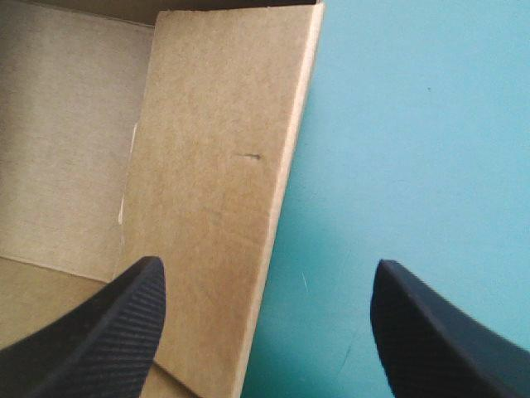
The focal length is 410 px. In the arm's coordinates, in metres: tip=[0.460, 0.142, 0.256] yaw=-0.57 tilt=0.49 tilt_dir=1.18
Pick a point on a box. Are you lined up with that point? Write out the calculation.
Box: pixel (147, 137)
Going straight down, the gripper lands at: (287, 255)
Gap right in the image: about -0.077 m
Gap up in the image: about 0.067 m
Image right, in the arm's axes = (cos(yaw), sin(yaw)) = (cos(-0.57), sin(-0.57)) = (0.842, -0.540)
Image up, in the arm's axes = (-sin(yaw), cos(yaw)) = (0.540, 0.842)
Move = gap right * image right + gap up * image up = -0.077 * (0.842, -0.540) + 0.067 * (0.540, 0.842) = (-0.029, 0.098) m
Goal = tip + move = (0.460, 0.142) + (-0.029, 0.098) = (0.431, 0.240) m
Distance to move = sqrt((-0.029)^2 + 0.098^2) = 0.102 m
Lined up (within 0.02 m)? 0.102 >= 0.02, so no
